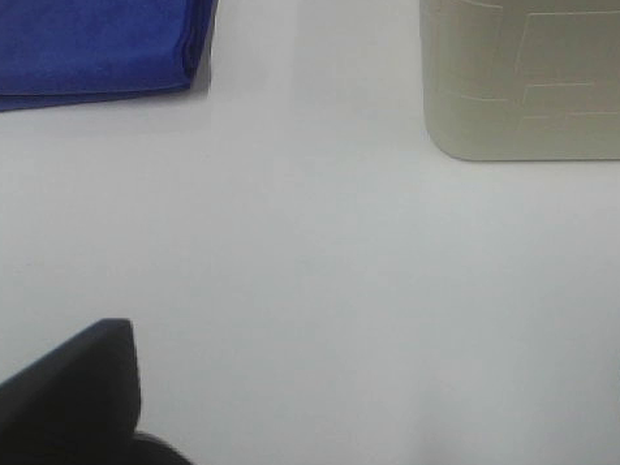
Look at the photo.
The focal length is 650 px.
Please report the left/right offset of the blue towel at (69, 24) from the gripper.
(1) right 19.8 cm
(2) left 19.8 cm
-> 2
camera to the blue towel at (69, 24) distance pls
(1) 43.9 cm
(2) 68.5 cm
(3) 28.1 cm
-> 1
